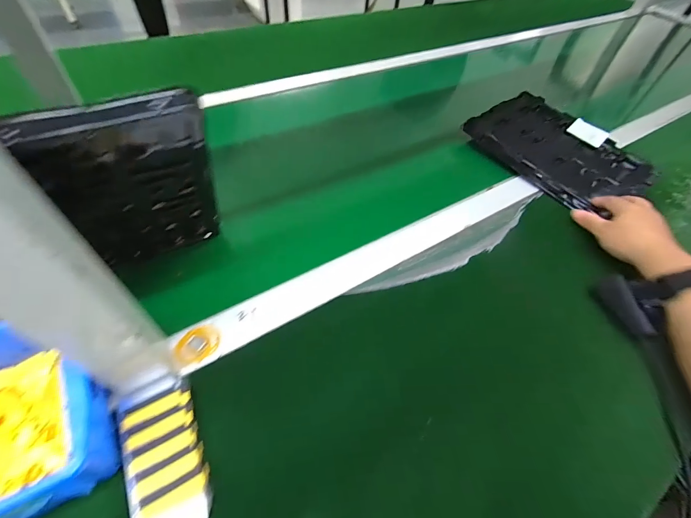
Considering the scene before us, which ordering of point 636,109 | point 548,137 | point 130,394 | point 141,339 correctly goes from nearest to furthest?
point 141,339 → point 130,394 → point 548,137 → point 636,109

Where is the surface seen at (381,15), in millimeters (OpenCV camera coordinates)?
(106, -722, 947)

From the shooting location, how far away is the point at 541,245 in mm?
400

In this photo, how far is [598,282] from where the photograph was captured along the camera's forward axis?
0.364 metres

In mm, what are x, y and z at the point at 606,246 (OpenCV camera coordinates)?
(319, -16, 392)

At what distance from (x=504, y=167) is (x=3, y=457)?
0.648 m

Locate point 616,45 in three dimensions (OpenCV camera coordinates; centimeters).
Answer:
(98.9, -78.1, 116.9)

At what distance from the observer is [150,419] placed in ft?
0.843

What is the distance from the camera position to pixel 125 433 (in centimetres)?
25.0

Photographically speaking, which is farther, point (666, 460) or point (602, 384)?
point (602, 384)

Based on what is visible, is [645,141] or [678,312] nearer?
[678,312]

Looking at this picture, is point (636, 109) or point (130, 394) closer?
point (130, 394)

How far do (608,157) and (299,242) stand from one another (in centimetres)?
56.3

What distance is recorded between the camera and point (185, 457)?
0.793 feet

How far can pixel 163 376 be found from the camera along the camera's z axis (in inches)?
10.89

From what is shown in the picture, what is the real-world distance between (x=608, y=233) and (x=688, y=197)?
0.753 feet

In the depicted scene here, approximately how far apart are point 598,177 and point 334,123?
0.456 metres

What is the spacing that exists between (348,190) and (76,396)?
19.36 inches

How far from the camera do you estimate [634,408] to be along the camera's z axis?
0.296 meters

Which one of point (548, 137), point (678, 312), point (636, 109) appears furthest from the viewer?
point (636, 109)

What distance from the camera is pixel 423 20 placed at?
0.997 metres

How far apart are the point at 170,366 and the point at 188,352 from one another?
0.020 meters

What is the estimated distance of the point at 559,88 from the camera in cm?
129.3
